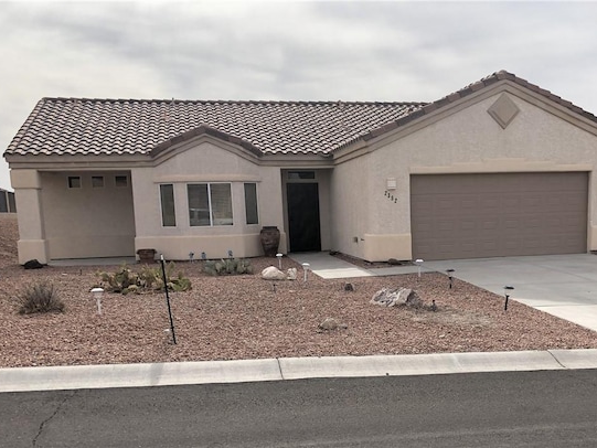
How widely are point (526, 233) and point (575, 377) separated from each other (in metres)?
9.11

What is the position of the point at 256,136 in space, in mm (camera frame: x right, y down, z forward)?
(-1511, -3178, 15916)

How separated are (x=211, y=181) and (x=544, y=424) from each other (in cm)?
1176

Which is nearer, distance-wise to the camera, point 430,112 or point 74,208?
point 430,112

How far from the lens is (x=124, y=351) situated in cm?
525

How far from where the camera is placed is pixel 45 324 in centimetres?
635

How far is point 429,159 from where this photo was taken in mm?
12108

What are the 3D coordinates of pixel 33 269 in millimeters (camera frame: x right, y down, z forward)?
(-7767, 1344, 13114)

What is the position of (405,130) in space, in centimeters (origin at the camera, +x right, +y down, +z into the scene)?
(293, -255, 1190)

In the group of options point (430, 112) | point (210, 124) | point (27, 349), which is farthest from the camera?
point (210, 124)

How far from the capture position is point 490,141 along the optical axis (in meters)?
12.3

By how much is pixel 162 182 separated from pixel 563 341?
11.7 m

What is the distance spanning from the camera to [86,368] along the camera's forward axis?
4738 mm

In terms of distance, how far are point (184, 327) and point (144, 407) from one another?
2.29m

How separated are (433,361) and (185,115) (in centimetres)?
1574

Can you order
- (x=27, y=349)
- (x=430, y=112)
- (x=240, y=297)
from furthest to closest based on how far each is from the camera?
1. (x=430, y=112)
2. (x=240, y=297)
3. (x=27, y=349)

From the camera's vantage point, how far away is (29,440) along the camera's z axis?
3513 millimetres

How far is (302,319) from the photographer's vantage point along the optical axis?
21.9 ft

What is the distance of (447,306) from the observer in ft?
24.5

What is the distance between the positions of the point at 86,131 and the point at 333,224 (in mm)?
9143

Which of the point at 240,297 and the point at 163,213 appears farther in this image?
the point at 163,213

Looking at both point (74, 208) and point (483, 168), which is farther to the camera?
point (74, 208)

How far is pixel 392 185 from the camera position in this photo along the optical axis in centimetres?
1187
